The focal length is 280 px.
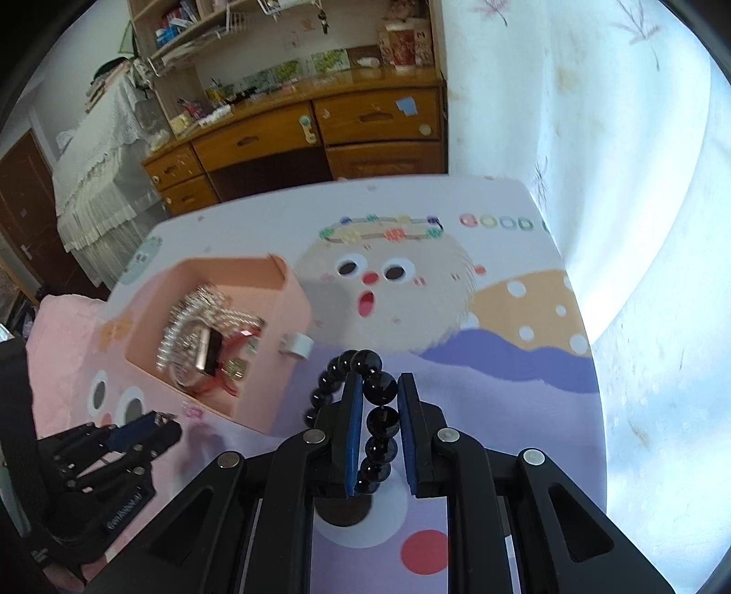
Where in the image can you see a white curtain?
[594,137]

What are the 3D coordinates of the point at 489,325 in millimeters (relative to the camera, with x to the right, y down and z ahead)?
(86, 9, 206)

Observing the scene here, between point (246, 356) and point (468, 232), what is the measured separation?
0.786ft

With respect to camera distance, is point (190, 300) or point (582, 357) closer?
point (582, 357)

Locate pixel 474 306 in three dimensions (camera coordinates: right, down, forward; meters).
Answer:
(0.078, -0.006, 0.217)

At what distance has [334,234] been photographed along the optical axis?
11.50 inches

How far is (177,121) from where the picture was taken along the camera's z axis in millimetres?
720

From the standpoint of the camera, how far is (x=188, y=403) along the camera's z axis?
0.669 ft

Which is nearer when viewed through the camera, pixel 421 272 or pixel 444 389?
pixel 444 389

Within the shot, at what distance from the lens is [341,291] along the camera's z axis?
0.245m

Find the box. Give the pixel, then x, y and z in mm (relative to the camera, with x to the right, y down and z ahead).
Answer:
[293, 320], at (-64, 5, 206)

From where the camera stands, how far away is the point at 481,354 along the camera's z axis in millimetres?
194

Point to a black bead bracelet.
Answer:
(382, 418)

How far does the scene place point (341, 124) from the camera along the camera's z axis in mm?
642

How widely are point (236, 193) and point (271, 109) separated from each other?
1.531 feet

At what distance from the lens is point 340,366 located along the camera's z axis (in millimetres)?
134

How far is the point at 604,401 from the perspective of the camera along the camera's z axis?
0.496 ft

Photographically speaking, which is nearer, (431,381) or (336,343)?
(431,381)

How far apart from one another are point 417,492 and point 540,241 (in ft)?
0.891

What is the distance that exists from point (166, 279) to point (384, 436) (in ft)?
0.923
